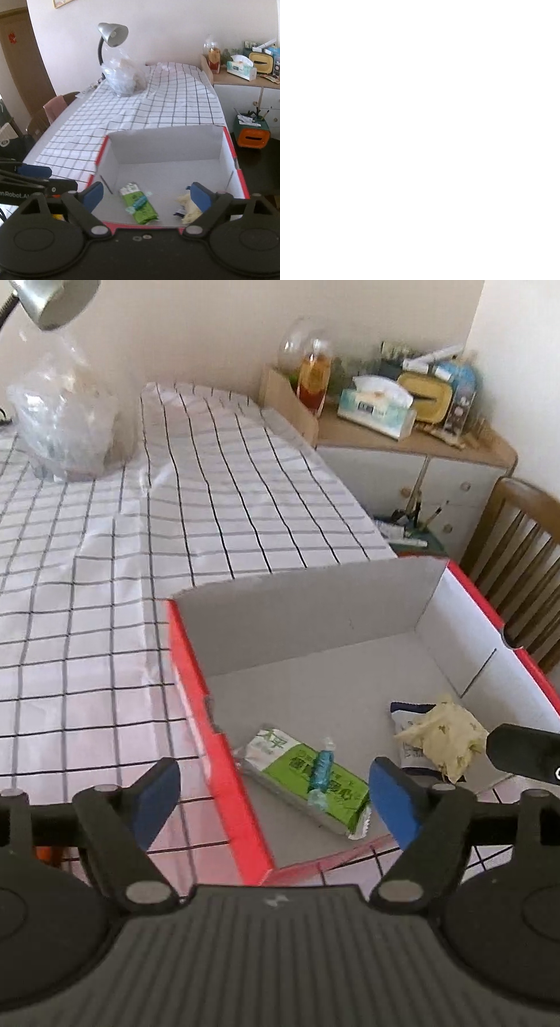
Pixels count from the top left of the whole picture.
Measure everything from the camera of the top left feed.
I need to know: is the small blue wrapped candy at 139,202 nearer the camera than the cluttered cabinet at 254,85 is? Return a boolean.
True
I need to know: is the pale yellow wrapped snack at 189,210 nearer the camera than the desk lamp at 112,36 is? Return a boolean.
True
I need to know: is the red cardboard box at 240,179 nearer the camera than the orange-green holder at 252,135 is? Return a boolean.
True
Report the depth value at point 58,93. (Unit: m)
1.33 metres.
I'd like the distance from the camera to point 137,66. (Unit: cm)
73 centimetres.
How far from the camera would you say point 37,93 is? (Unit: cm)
213 centimetres.
